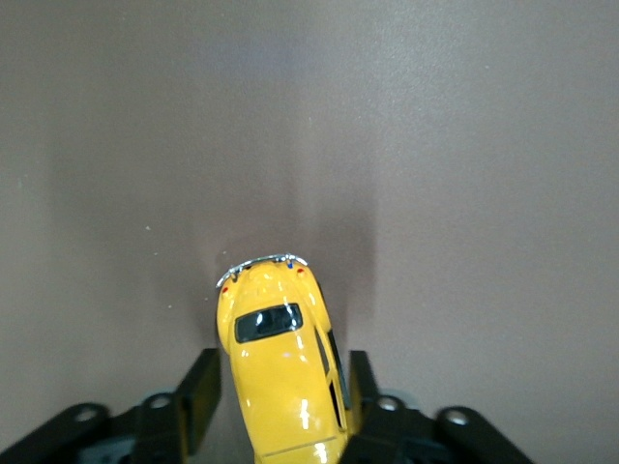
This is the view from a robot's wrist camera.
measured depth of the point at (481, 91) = 17.2 cm
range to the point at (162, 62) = 16.7 cm
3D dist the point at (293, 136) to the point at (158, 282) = 9.1 cm
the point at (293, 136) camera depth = 17.0 cm
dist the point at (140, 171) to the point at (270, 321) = 9.1 cm
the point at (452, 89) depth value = 17.1 cm
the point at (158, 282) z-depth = 17.1 cm
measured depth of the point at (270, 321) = 14.4 cm
